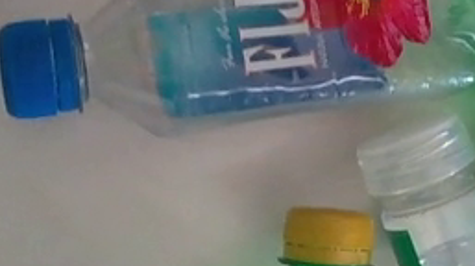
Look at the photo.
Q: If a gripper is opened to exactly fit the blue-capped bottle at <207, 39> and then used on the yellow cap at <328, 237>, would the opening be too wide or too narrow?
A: too wide
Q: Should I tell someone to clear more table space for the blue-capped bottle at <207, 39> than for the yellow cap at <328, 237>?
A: yes
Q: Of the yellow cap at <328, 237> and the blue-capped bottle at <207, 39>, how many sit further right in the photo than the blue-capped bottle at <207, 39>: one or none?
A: one
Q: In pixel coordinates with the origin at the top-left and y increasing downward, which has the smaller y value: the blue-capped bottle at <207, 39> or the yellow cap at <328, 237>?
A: the blue-capped bottle
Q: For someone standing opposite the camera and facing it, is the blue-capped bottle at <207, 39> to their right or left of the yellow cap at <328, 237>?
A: right
